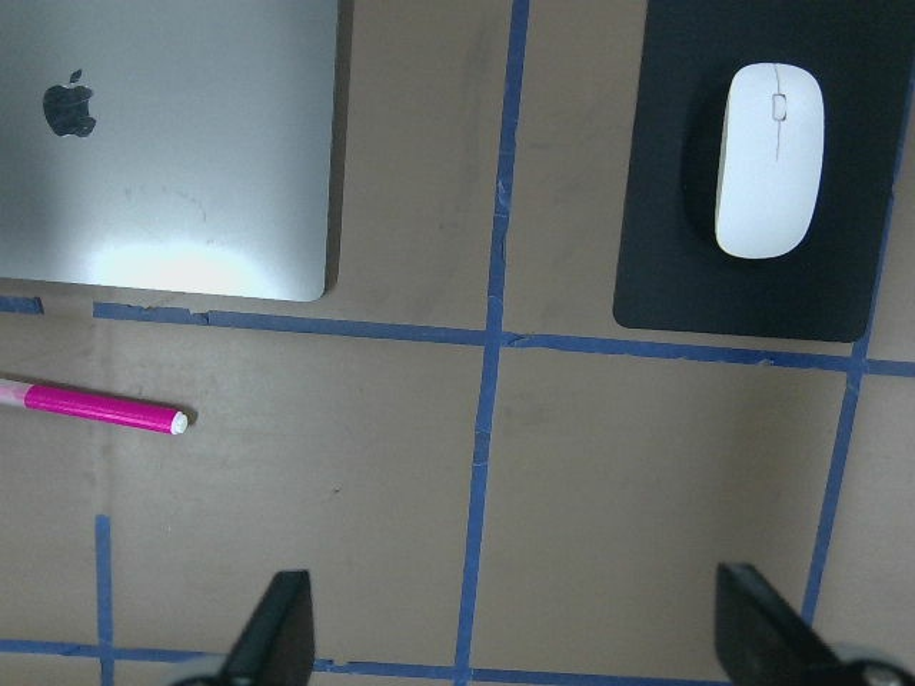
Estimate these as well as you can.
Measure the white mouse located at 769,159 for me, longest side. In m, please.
0.113 metres
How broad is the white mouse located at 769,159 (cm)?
6.1 centimetres
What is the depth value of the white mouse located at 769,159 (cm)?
38.1 centimetres
